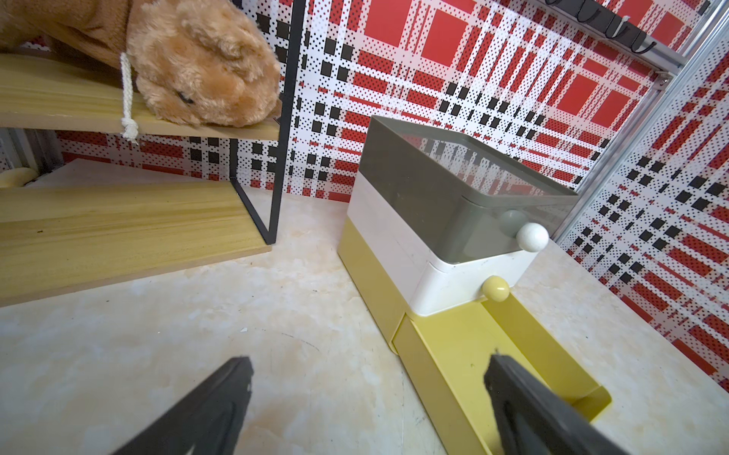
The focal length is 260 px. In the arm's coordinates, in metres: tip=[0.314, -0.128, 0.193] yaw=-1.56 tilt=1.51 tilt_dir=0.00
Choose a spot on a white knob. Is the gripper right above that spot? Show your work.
White knob: at (532, 236)
Going straight down, the gripper lands: below the picture
Error right in the picture ≈ 0.170 m
Error up in the picture ≈ 0.157 m
Picture right, in the arm's axes = (cos(yaw), sin(yaw)) = (cos(-1.56), sin(-1.56)) = (0.011, -1.000)
Picture up, in the arm's axes = (-sin(yaw), cos(yaw)) = (1.000, 0.011)
Move = error right · picture right + error up · picture up = 0.170 · (0.011, -1.000) + 0.157 · (1.000, 0.011) = (0.159, -0.168) m
New position = tip + move = (0.314, -0.128) + (0.159, -0.168) = (0.473, -0.296) m
Distance to move = √(0.159² + (-0.168)²) = 0.231 m
Lined up (within 0.02 m)? 0.231 ≥ 0.02, so no
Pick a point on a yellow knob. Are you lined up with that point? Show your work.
Yellow knob: at (494, 288)
Going straight down, the gripper lands: below the picture
Error right in the picture ≈ 0.170 m
Error up in the picture ≈ 0.162 m
Picture right, in the arm's axes = (cos(yaw), sin(yaw)) = (cos(-1.56), sin(-1.56)) = (0.011, -1.000)
Picture up, in the arm's axes = (-sin(yaw), cos(yaw)) = (1.000, 0.011)
Move = error right · picture right + error up · picture up = 0.170 · (0.011, -1.000) + 0.162 · (1.000, 0.011) = (0.164, -0.168) m
New position = tip + move = (0.314, -0.128) + (0.164, -0.168) = (0.478, -0.296) m
Distance to move = √(0.164² + (-0.168)²) = 0.235 m
Lined up (within 0.02 m)? 0.235 ≥ 0.02, so no
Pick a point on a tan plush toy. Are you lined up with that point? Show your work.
Tan plush toy: at (203, 60)
Going straight down, the gripper lands: below the picture
Error right in the picture ≈ -0.152 m
Error up in the picture ≈ 0.181 m
Picture right, in the arm's axes = (cos(yaw), sin(yaw)) = (cos(-1.56), sin(-1.56)) = (0.011, -1.000)
Picture up, in the arm's axes = (-sin(yaw), cos(yaw)) = (1.000, 0.011)
Move = error right · picture right + error up · picture up = -0.152 · (0.011, -1.000) + 0.181 · (1.000, 0.011) = (0.179, 0.154) m
New position = tip + move = (0.314, -0.128) + (0.179, 0.154) = (0.493, 0.026) m
Distance to move = √(0.179² + 0.154²) = 0.236 m
Lined up (within 0.02 m)? 0.236 ≥ 0.02, so no
